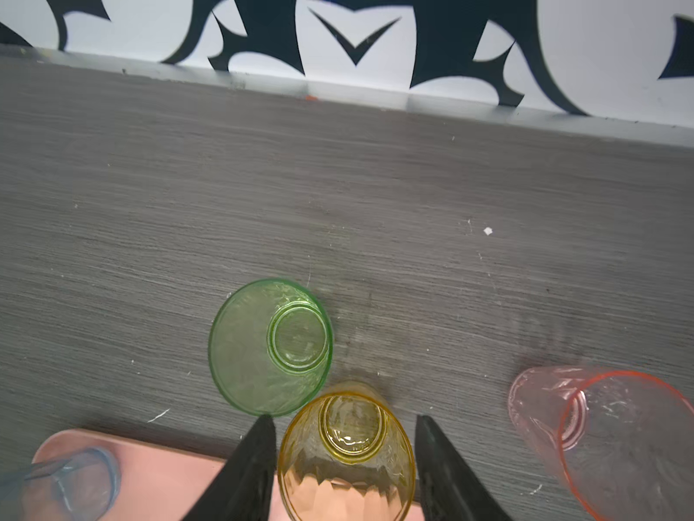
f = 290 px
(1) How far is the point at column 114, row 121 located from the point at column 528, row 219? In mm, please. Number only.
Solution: 465
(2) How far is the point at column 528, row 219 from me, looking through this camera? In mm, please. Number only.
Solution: 283
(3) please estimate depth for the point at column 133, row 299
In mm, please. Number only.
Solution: 301
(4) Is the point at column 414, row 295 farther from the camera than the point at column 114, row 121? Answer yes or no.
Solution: No.
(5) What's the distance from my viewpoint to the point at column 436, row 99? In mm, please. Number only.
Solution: 325
